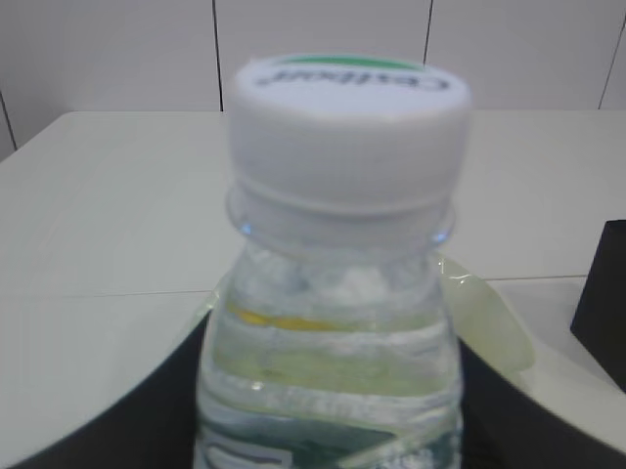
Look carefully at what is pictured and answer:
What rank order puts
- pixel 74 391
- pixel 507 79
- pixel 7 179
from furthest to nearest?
pixel 507 79, pixel 7 179, pixel 74 391

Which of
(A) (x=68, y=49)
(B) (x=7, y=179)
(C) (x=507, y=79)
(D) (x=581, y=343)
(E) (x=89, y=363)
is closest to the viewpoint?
(E) (x=89, y=363)

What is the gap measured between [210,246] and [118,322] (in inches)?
5.36

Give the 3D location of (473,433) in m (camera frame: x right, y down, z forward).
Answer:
(0.025, 0.034, 0.077)

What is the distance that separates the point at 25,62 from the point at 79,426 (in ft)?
2.683

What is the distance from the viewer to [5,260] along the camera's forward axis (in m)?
0.484

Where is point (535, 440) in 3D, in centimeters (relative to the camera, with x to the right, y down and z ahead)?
(3.1, 3.1, 6.8)

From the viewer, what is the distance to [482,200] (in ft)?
2.060

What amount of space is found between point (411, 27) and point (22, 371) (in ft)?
2.754

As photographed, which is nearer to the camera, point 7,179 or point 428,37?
point 7,179

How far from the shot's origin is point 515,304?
0.434 m

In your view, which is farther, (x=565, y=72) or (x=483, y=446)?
(x=565, y=72)

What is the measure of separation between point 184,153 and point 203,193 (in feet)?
0.522

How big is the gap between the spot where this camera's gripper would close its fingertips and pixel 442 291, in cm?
28.3

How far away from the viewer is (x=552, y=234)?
0.552m

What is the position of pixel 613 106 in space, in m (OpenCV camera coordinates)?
(0.646, -0.240, 1.045)

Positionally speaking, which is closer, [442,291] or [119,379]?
[119,379]

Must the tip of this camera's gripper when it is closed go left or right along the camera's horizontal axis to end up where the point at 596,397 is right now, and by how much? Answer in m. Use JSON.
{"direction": "right", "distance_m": 0.195}

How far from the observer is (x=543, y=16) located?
93.5 cm

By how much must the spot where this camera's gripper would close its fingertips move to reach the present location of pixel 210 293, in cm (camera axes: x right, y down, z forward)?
(-9.6, 3.7, 32.0)

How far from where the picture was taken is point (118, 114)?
3.105ft

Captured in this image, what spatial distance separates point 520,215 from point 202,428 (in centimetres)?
57.6

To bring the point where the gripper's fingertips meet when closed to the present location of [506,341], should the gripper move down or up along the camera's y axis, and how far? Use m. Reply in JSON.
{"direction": "down", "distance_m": 0.051}

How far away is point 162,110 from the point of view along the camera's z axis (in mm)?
963

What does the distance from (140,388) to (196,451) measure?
0.015 metres

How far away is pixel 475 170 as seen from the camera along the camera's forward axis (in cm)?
72.3

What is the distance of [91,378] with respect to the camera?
347 mm
